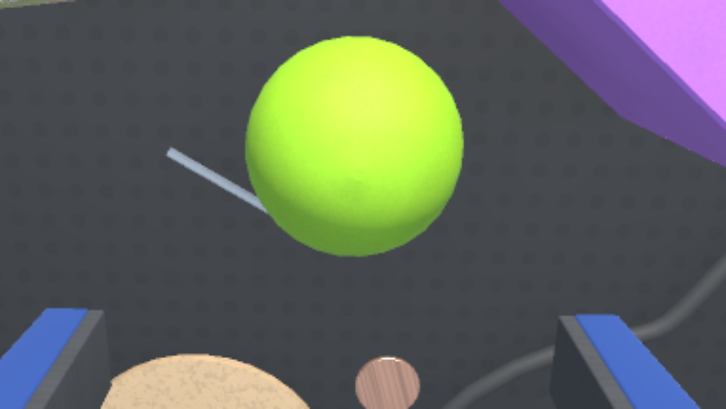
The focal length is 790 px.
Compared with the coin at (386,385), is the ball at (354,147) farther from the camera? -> nope
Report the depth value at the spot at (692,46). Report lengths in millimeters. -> Around 141 mm.
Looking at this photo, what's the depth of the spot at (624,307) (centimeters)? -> Depth: 25.6 cm.
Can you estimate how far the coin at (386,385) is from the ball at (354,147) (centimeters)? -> It's about 10.7 cm.
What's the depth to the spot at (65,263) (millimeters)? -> It's roughly 243 mm from the lens.
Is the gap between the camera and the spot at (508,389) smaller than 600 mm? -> yep
